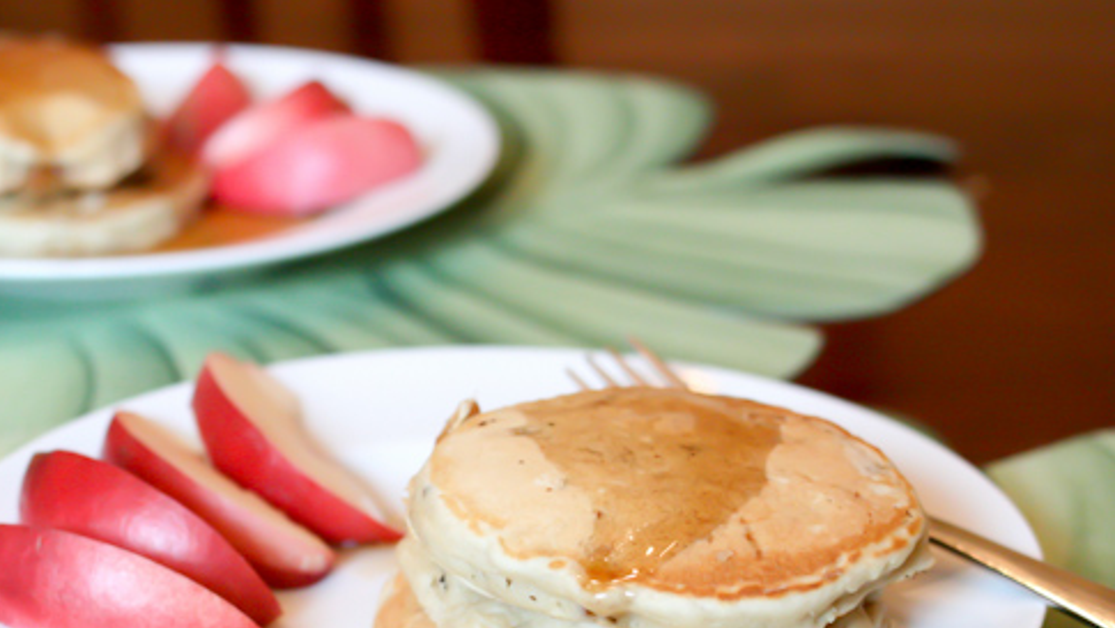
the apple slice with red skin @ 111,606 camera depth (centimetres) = 42.3
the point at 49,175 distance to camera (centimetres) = 63.4
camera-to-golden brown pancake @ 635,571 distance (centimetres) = 38.0
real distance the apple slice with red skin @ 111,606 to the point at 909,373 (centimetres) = 22.7
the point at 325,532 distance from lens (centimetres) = 48.0
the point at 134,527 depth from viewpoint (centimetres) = 44.1
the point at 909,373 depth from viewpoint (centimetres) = 55.0
